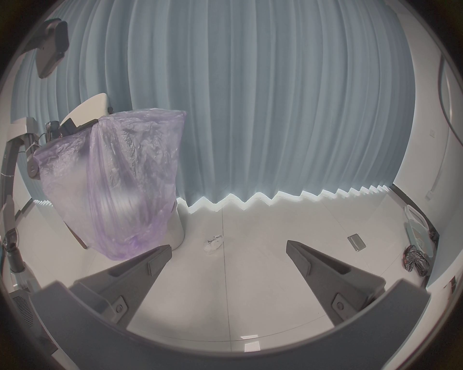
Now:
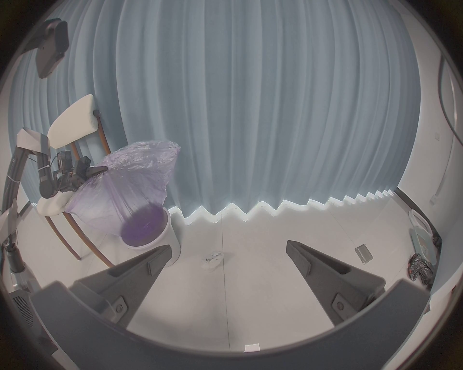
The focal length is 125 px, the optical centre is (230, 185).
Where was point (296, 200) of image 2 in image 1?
[290, 191]
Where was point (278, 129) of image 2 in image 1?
[271, 127]
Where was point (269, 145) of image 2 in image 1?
[263, 140]
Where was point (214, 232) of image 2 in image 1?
[215, 219]
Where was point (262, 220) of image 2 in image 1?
[259, 209]
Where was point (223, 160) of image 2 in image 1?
[224, 153]
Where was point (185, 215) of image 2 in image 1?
[189, 204]
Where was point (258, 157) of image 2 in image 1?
[254, 151]
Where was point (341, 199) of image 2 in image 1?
[334, 191]
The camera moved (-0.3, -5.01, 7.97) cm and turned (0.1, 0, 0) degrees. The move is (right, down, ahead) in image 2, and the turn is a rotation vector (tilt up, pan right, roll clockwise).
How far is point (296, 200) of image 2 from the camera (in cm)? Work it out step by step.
In image 1: (290, 191)
Lens distortion: too large to triangulate
Estimated depth ≈ 78.8 cm
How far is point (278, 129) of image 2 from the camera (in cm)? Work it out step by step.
In image 1: (271, 127)
Lens distortion: too large to triangulate
Estimated depth ≈ 50.7 cm
